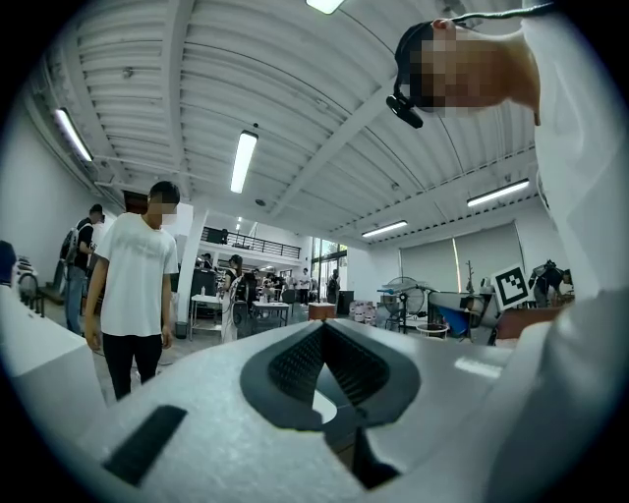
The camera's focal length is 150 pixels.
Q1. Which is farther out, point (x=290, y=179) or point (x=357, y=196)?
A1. point (x=357, y=196)

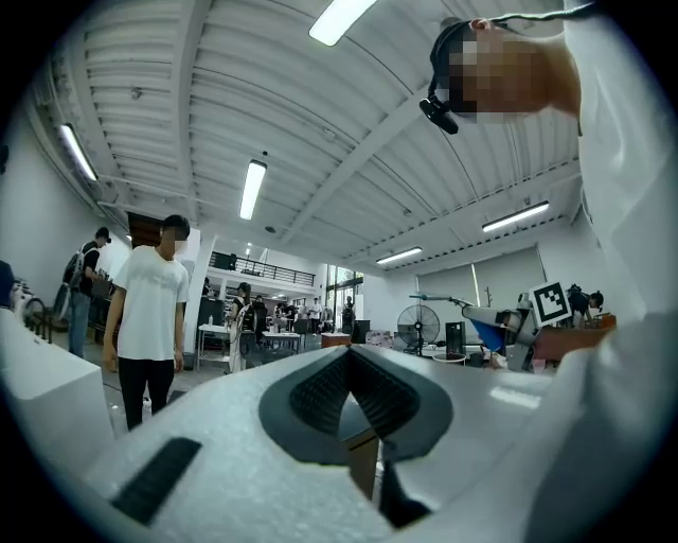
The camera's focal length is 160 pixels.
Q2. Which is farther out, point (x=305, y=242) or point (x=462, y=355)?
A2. point (x=305, y=242)

